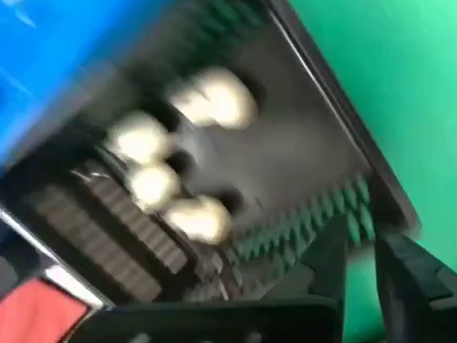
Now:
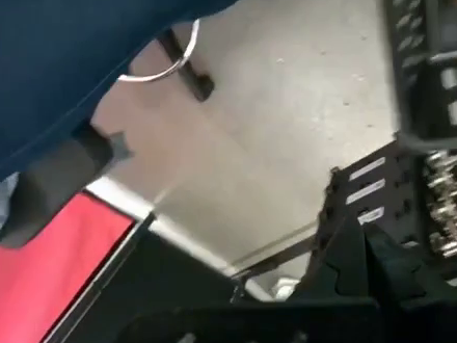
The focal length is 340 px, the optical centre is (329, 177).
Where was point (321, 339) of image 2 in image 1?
on the gripper
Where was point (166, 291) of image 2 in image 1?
out of view
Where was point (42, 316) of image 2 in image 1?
out of view
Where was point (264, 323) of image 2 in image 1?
on the gripper
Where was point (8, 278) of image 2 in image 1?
out of view
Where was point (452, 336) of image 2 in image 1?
on the gripper
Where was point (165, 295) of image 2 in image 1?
out of view
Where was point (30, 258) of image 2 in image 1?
out of view
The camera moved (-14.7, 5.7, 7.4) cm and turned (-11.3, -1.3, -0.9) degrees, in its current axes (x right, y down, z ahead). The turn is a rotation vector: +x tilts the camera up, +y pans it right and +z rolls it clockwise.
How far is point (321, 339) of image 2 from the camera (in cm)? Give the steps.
Same point in image 1: it moves with the camera, so can't triangulate
Estimated depth ~ 3.7 cm
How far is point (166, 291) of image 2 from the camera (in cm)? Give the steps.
Same point in image 1: out of view, so can't triangulate
Estimated depth ~ 139.7 cm
